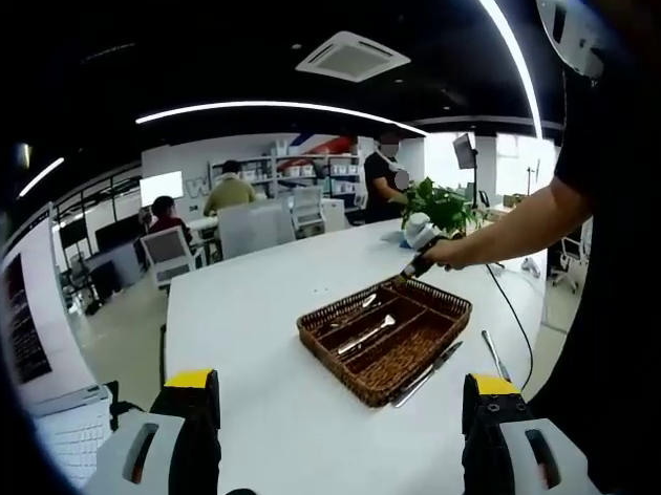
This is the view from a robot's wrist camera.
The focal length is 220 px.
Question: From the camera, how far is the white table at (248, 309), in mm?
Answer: 596 millimetres.

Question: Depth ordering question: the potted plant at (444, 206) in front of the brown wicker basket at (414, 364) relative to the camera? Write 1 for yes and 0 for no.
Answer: 0

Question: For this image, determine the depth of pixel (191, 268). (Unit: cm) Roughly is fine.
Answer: 177 centimetres.

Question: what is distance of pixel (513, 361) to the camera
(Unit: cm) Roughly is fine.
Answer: 30 centimetres.

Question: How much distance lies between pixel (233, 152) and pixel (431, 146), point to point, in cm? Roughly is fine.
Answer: 517 centimetres.

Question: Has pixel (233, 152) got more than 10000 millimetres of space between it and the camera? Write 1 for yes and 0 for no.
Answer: 0

